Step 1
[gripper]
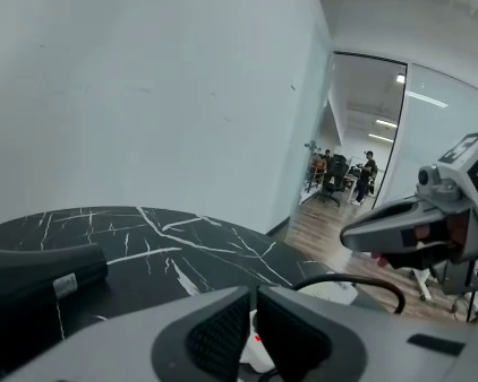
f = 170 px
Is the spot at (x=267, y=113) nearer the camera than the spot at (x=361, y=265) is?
yes
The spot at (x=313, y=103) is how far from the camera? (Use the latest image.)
1.5 m
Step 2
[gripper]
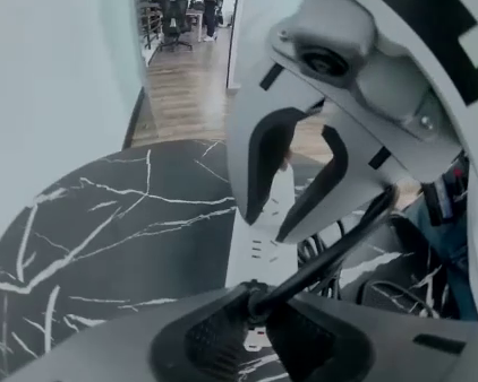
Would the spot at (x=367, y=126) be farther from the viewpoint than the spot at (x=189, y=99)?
no
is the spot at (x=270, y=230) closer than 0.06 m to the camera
no
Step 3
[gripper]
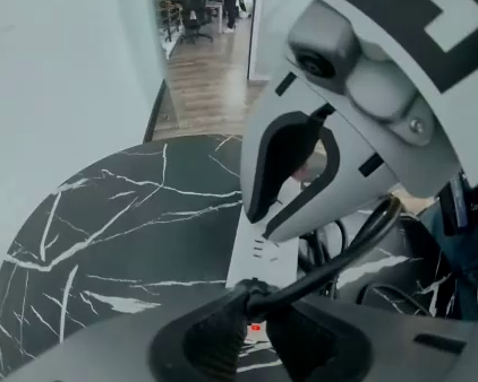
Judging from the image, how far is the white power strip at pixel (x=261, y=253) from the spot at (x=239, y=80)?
2.2 m
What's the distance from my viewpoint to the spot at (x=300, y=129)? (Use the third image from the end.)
1.4 m
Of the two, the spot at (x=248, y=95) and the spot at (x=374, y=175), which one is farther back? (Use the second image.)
the spot at (x=248, y=95)
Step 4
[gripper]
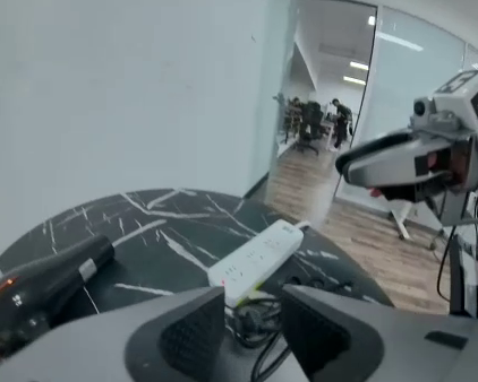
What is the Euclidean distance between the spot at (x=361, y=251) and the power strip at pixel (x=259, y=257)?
1.6 m
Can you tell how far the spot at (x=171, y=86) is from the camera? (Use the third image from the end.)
1.8 m
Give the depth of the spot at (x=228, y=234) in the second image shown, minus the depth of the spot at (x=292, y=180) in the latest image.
-2.2 m
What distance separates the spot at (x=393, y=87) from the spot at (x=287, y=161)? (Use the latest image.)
2.0 m
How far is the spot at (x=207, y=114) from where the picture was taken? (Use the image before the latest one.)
1.5 m
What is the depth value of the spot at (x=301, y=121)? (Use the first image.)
1.4 m
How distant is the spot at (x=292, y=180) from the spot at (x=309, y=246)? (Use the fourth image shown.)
2.2 m
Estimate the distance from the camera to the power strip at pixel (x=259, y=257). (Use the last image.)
0.2 m
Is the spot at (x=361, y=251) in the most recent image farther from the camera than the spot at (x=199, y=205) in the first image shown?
yes
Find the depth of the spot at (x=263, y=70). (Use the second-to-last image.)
1.7 m
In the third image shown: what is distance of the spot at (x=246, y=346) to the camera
0.1 m
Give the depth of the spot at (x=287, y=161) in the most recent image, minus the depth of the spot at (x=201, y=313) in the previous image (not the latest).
3.0 m
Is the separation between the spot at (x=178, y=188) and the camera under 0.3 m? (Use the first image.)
no
